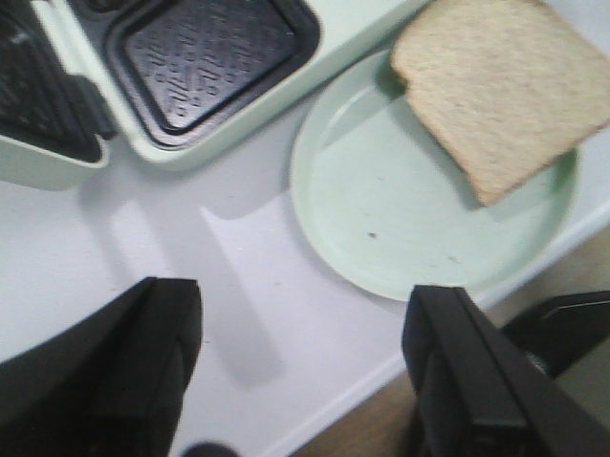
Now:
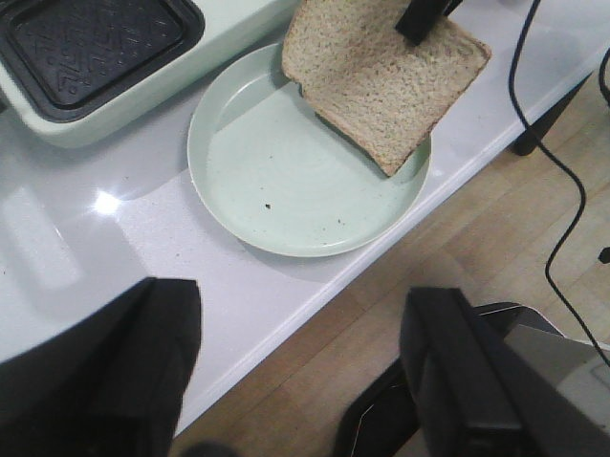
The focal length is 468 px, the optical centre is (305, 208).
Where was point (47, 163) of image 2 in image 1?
[152, 178]
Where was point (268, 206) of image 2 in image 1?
[373, 235]
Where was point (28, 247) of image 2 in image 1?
[136, 264]
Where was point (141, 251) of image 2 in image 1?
[243, 277]
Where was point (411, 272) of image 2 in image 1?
hidden
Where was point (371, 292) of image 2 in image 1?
hidden
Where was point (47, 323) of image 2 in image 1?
hidden
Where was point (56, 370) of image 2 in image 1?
on the gripper
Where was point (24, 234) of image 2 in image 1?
[132, 251]
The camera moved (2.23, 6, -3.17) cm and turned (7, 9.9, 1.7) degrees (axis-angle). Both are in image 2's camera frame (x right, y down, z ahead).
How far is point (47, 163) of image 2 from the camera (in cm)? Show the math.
In image 1: (152, 178)
Lens distortion: small
Without the rotation = (152, 178) rotated by (-7, -9.9, -1.7) degrees = (56, 241)
Disparity in y = 241 - 163 = 78 px
Pixels from centre = 241 - 208 = 33 px
Depth = (focal length * move down - pixels from centre * move ahead) / disparity = (468 * 6 - 33 * (-3.17)) / 78 = (2808 - (-104.61)) / 78 = 2912.61 / 78 = 37.3 cm
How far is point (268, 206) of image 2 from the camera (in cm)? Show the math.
In image 1: (373, 235)
Lens distortion: small
Without the rotation = (373, 235) rotated by (-7, -9.9, -1.7) degrees = (294, 292)
Disparity in y = 292 - 206 = 86 px
Pixels from centre = 292 - 208 = 84 px
Depth = (focal length * move down - pixels from centre * move ahead) / disparity = (468 * 6 - 84 * (-3.17)) / 86 = (2808 - (-266.28)) / 86 = 3074.28 / 86 = 35.7 cm
